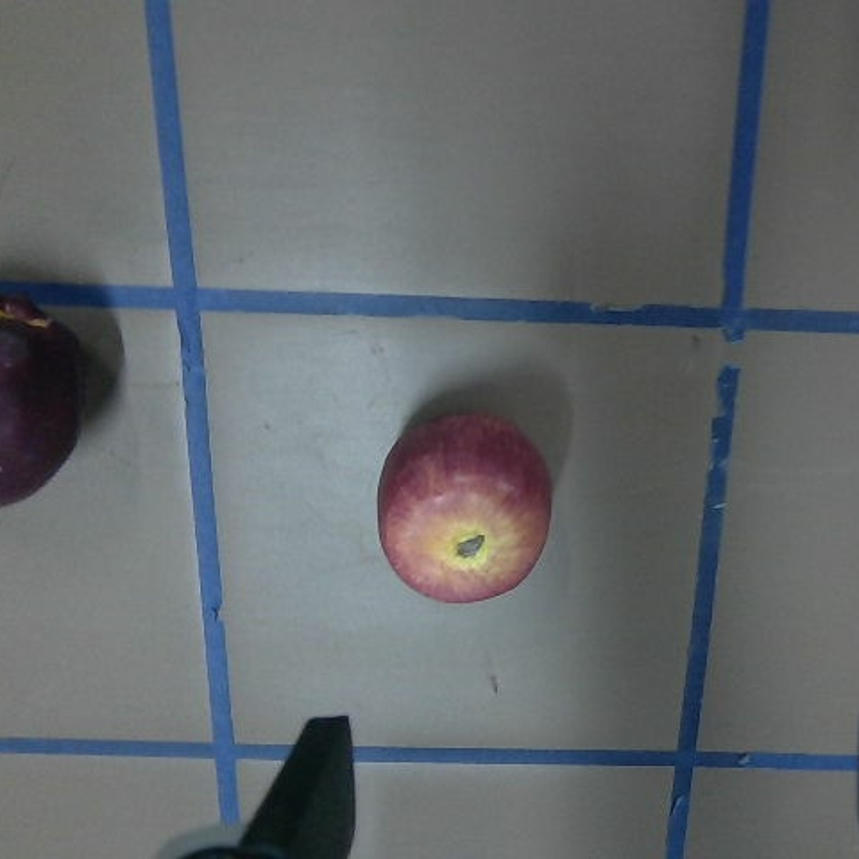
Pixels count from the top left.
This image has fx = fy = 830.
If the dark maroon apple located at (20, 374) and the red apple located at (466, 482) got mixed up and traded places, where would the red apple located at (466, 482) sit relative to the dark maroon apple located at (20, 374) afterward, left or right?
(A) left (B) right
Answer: A
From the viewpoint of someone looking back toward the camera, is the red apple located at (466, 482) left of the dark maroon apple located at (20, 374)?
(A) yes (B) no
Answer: A
